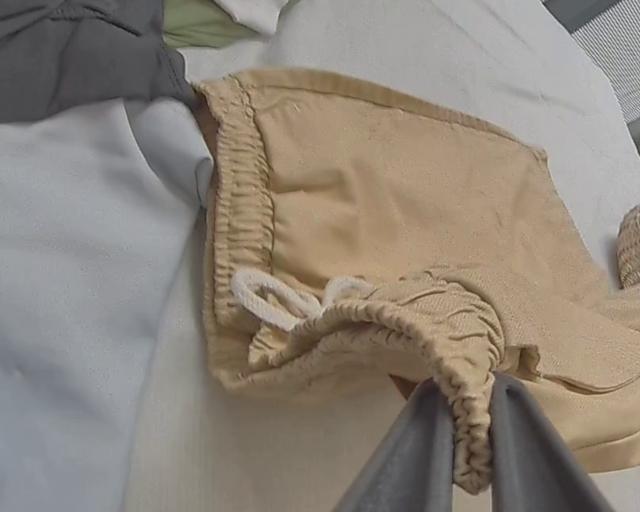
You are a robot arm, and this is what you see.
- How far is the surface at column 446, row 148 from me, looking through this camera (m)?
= 0.374
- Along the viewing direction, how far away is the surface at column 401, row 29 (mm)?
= 400
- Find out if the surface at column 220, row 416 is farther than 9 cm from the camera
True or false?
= true
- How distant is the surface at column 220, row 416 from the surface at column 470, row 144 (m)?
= 0.347
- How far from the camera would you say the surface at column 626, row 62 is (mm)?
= 1191
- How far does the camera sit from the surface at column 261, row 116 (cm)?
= 22.8
